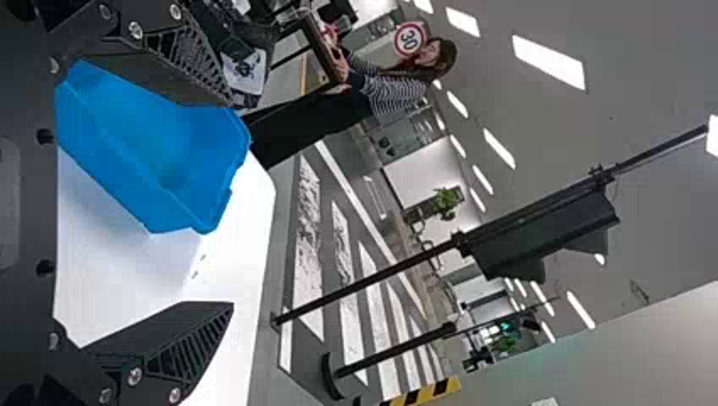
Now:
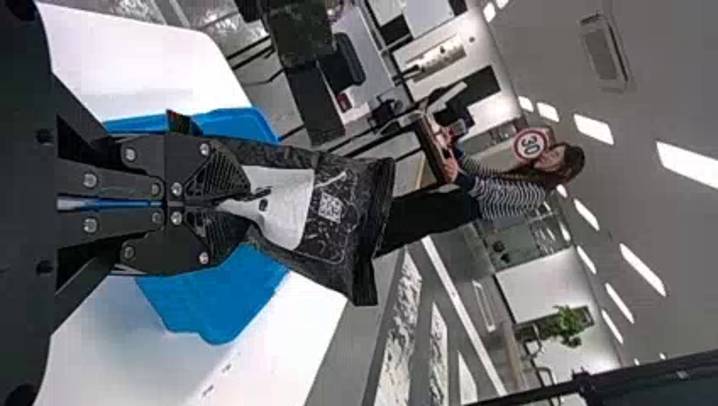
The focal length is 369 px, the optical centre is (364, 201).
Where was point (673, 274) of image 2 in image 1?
[520, 150]
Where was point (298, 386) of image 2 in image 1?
[256, 267]
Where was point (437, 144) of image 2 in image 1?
[326, 44]
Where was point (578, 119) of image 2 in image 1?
[449, 12]
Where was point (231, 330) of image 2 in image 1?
[212, 220]
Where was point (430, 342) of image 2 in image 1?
[334, 235]
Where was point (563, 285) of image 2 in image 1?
[439, 170]
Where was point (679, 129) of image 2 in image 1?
[529, 22]
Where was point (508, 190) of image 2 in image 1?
[395, 86]
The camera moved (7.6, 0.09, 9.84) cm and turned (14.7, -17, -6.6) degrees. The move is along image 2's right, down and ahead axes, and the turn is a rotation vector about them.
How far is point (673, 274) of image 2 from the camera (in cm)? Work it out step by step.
In image 1: (520, 150)
Lens distortion: small
Without the rotation = (520, 150) rotated by (-14.7, 17, 6.6) degrees = (674, 275)
Disparity in x = 674 - 673 = 1 px, too small to triangulate
Depth by eye ≈ 389.8 cm
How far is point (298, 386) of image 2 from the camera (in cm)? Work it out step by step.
In image 1: (256, 267)
Lens distortion: small
Without the rotation = (256, 267) rotated by (-14.7, 17, 6.6) degrees = (352, 359)
Disparity in x = 352 - 298 = 54 px
Pixels from centre = 352 - 364 = -12 px
Depth = (focal length · move right - pixels from centre · move ahead) / disparity = (369 · 7.6 - (-12) · 9.84) / 54 = (2804.4 - (-118.08)) / 54 = 2922.48 / 54 = 54.1 cm
